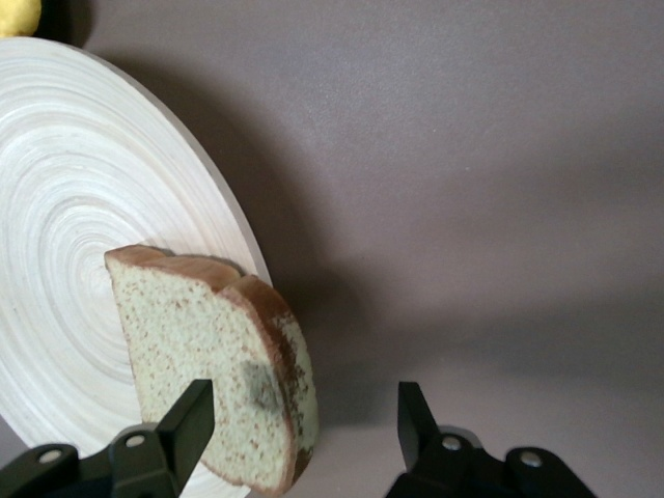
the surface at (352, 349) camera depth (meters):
0.212
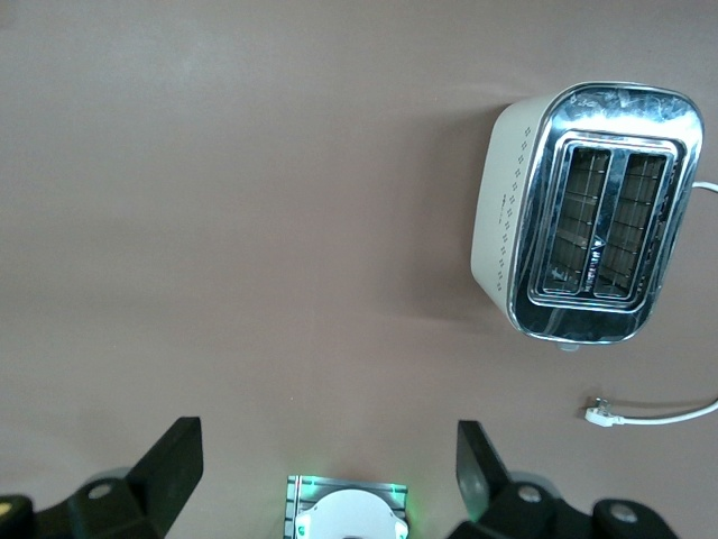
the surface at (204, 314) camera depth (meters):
0.621
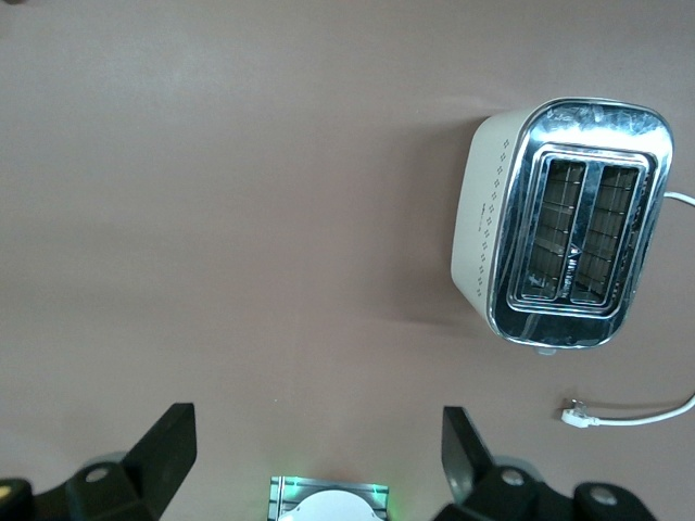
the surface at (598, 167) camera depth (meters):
0.395
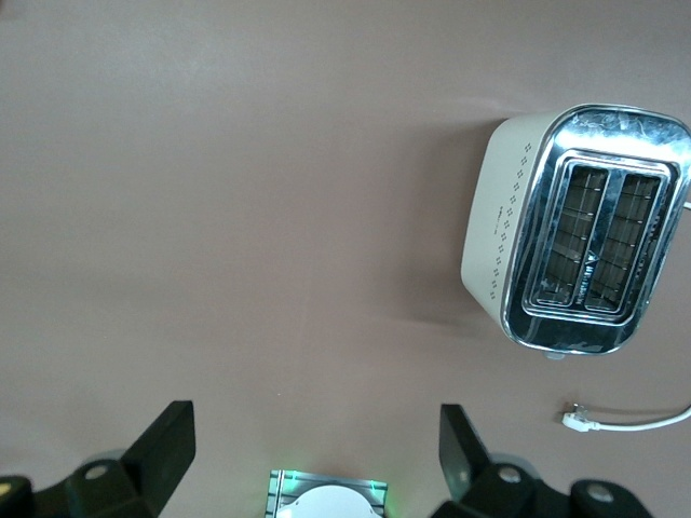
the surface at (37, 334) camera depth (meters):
0.610
